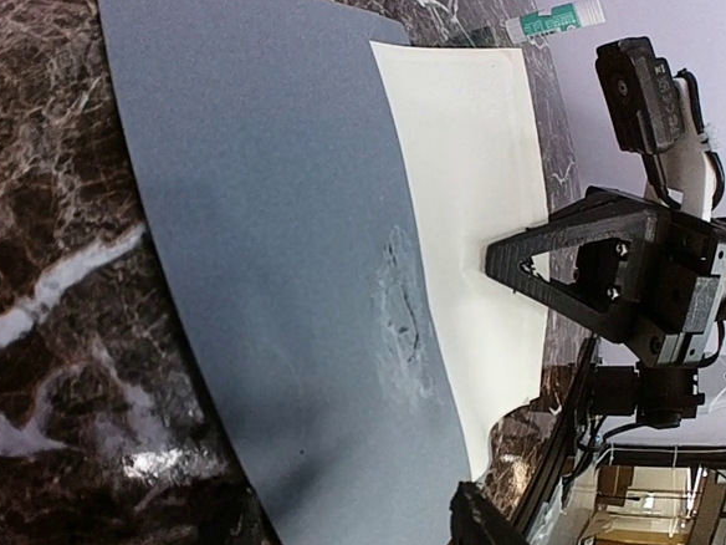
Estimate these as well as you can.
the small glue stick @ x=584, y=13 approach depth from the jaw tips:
0.274 m.
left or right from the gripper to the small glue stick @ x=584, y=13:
Right.
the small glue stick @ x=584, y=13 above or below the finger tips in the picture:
Above.
